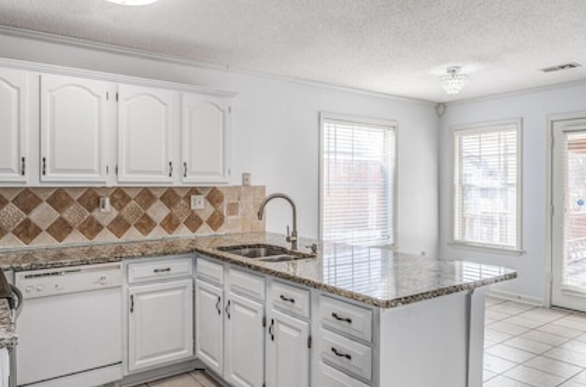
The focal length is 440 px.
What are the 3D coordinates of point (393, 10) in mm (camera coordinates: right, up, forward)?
(592, 1097, 2713)

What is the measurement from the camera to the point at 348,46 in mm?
3401

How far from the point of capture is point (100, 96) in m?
2.87

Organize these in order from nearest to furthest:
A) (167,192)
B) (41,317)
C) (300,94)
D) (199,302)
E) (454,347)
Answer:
(454,347)
(41,317)
(199,302)
(167,192)
(300,94)

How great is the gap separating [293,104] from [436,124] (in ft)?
7.64

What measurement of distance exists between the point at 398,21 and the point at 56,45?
7.77 feet

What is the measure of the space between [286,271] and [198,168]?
57.0 inches

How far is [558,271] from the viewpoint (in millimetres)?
4815

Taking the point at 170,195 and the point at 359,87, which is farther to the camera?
the point at 359,87

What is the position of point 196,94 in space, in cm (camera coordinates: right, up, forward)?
(-73, 75, 332)

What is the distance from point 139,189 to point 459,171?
4.01 meters

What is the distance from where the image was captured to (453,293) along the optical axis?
200 centimetres

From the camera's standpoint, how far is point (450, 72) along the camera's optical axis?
13.4 feet

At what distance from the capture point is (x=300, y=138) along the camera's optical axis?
4.41 metres

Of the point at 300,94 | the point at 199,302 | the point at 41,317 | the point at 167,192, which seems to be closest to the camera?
the point at 41,317

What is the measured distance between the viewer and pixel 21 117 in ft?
8.47

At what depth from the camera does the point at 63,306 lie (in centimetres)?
250

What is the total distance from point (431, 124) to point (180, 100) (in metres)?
3.59

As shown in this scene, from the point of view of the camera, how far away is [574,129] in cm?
466

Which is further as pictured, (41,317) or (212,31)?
(212,31)

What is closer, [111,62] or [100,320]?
[100,320]

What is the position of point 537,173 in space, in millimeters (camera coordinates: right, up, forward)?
(2567, 217, 4930)

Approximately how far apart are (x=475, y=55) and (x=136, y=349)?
3346 millimetres
